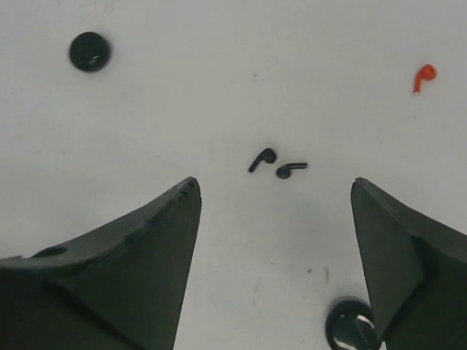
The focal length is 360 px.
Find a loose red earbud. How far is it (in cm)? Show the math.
Position in the image: (424, 77)
Edge pixels: (413, 88), (433, 67)
Size in pixels = √((433 − 413)² + (88 − 67)²) = 29 px
Actual size ≈ 2.8 cm
Depth = focal length × actual size ÷ size in pixels = 360 × 2.8 ÷ 29 = 34.8 cm
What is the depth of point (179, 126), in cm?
39.1
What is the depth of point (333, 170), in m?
0.352
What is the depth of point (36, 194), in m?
0.401
